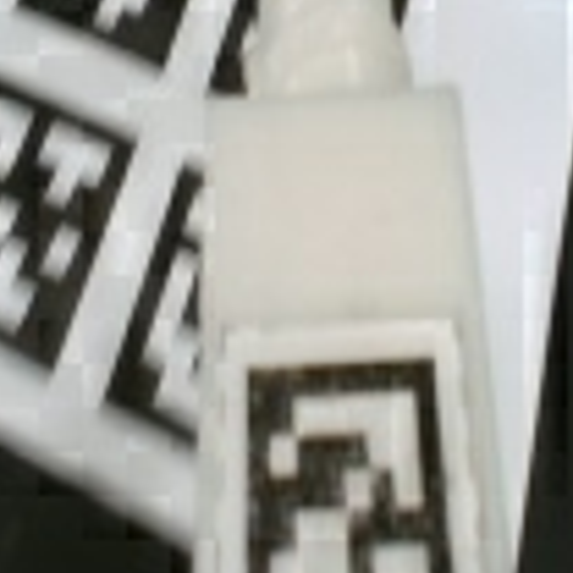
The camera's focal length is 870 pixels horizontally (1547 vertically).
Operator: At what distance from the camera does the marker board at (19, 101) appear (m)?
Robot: 0.239 metres
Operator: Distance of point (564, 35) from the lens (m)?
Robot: 0.235 metres
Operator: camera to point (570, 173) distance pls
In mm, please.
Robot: 220 millimetres
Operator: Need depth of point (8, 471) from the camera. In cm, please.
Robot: 20.3 centimetres
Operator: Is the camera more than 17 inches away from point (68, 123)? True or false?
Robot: false
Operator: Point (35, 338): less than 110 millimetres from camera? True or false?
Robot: false
